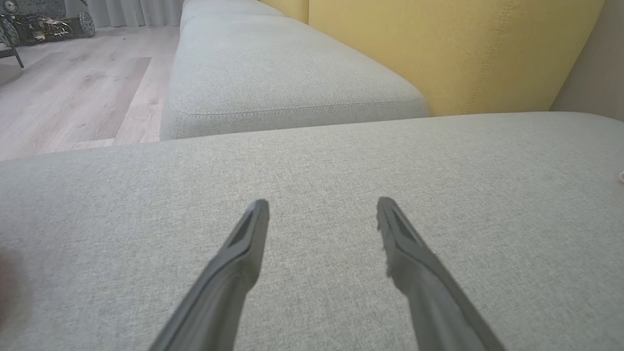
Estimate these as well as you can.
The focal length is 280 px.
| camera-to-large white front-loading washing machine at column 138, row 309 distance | not in this picture |
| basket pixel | no basket in view |
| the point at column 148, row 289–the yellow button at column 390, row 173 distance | not in this picture |
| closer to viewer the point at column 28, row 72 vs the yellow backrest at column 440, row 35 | the yellow backrest at column 440, row 35 |
